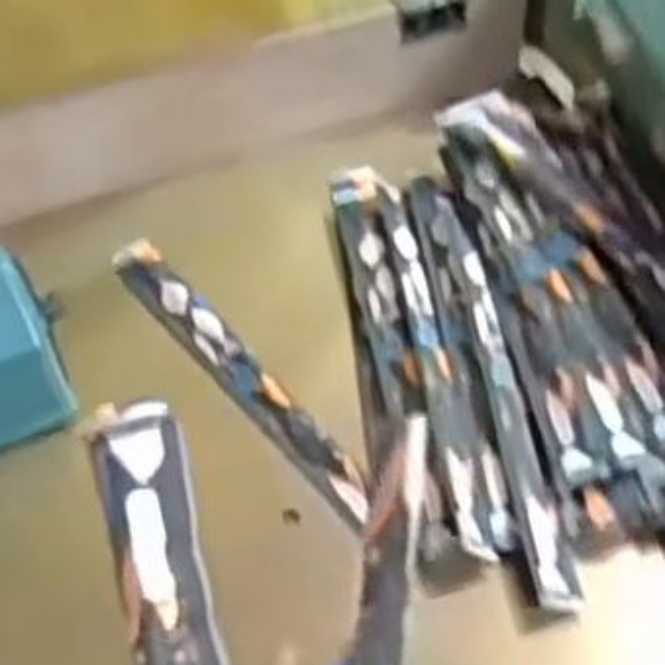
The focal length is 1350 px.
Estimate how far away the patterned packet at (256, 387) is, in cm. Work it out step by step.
Opposite edges: (122, 250), (367, 514)
Actual span: about 18.2 cm
Span in the image = sqrt((367 - 122)^2 + (514 - 250)^2) = 360 px
Depth = focal length * actual span / span in the image = 1350 * 18.2 / 360 = 68.2 cm
